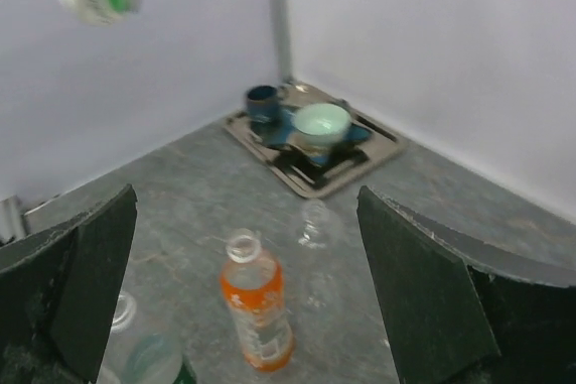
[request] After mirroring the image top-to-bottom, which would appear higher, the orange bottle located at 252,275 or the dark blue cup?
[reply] the orange bottle
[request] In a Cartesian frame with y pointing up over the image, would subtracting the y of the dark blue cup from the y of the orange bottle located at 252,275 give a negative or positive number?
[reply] negative
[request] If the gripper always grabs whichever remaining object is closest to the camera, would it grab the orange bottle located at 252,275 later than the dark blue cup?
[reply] no
